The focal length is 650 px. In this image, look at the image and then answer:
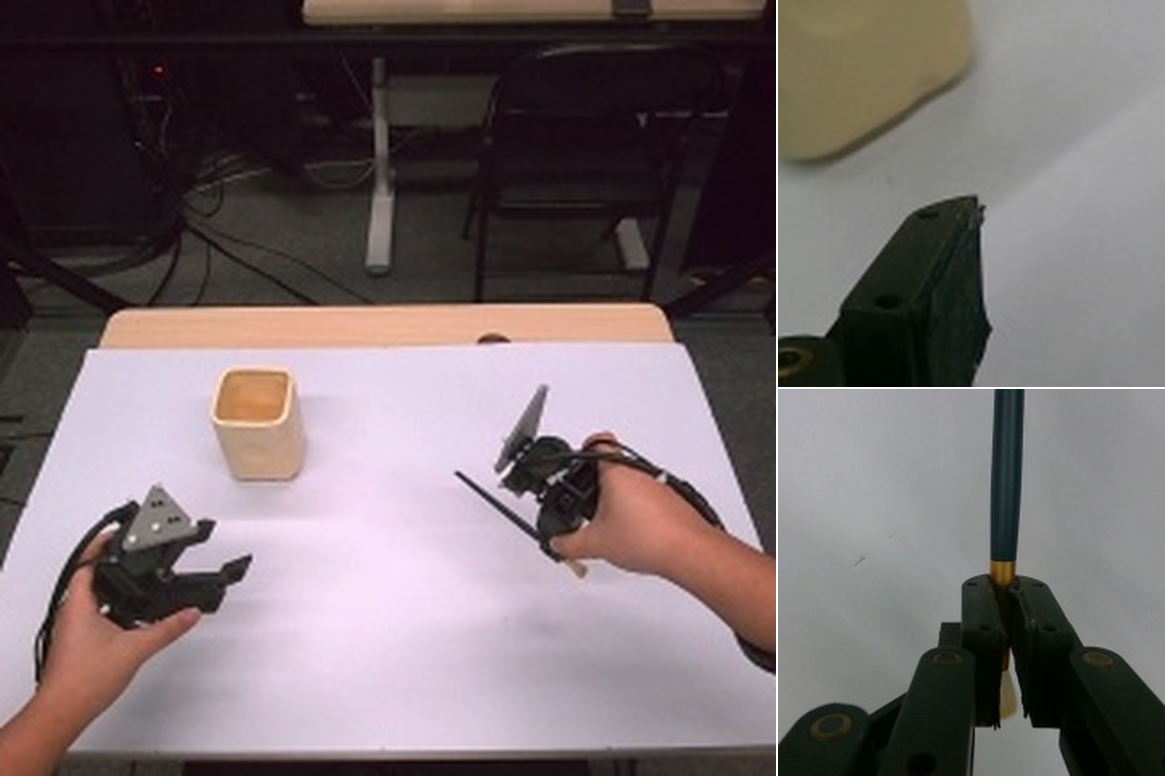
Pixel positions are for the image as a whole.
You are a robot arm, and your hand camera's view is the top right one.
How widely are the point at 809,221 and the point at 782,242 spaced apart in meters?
0.010

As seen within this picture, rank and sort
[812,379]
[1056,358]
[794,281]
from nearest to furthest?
[812,379], [1056,358], [794,281]

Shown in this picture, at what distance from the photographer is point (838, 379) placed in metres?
0.072

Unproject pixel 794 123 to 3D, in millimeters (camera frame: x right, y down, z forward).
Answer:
(-51, -20, 207)

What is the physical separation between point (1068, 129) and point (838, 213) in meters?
0.078

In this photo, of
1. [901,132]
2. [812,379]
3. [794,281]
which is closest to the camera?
[812,379]

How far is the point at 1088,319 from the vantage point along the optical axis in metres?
0.177

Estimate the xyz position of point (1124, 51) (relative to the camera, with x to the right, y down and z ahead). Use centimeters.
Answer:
(5.5, -5.1, 22.9)

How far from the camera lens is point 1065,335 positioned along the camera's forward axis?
0.176m

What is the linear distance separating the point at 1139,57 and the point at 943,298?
0.544 feet

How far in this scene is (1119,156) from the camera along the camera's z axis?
205 millimetres

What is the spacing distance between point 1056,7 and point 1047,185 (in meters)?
0.081

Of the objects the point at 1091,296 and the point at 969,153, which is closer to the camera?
the point at 1091,296

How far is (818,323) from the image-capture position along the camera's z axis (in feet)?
0.639

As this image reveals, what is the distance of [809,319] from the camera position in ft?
0.644

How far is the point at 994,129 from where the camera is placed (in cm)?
22.2

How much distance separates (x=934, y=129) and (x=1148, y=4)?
0.094 meters

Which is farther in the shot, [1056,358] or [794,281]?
[794,281]

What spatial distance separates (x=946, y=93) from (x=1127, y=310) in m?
0.104

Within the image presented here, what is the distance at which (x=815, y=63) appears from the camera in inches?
7.67

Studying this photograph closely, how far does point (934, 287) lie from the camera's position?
8.3 cm

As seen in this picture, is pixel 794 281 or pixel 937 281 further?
pixel 794 281

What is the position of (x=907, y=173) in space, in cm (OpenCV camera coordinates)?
(-2.0, -0.6, 21.9)
